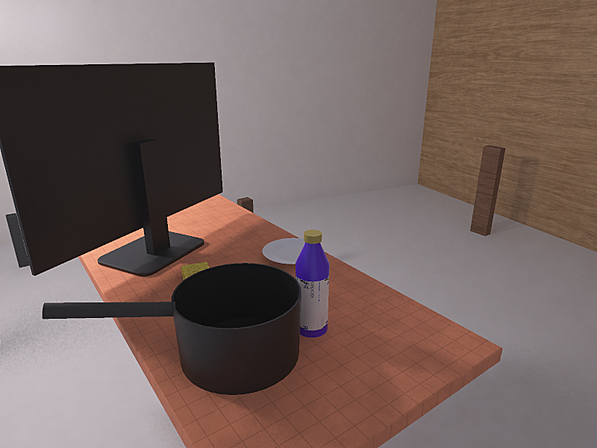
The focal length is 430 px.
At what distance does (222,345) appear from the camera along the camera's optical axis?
586mm

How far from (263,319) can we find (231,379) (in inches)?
7.43

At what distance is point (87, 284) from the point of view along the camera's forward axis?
251.0cm

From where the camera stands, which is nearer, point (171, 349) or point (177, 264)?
point (171, 349)

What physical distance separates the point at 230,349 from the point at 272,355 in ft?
0.21

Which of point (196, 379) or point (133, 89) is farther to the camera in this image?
point (133, 89)

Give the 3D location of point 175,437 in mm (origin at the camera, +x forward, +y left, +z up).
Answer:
(1500, 432, -749)

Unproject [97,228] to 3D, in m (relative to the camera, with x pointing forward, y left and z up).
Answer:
(0.901, 0.425, -0.009)

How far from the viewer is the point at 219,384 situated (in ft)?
2.01

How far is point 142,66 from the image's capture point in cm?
93.7

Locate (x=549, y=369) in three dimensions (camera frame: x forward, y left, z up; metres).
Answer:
(1.826, -1.075, -0.624)

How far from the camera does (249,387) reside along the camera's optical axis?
619 mm

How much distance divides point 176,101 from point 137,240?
0.37 m

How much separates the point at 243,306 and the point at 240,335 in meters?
0.21

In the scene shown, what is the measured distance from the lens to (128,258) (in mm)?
1015

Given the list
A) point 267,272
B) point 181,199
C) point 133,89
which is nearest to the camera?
point 267,272

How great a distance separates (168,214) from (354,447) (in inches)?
29.46

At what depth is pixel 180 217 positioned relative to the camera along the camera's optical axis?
1303 mm

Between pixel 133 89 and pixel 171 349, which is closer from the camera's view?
pixel 171 349

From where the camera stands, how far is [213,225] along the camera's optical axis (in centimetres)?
124.6

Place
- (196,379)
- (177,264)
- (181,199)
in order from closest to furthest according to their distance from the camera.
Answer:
(196,379)
(177,264)
(181,199)

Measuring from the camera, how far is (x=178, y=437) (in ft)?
4.92

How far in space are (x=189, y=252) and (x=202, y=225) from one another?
191mm
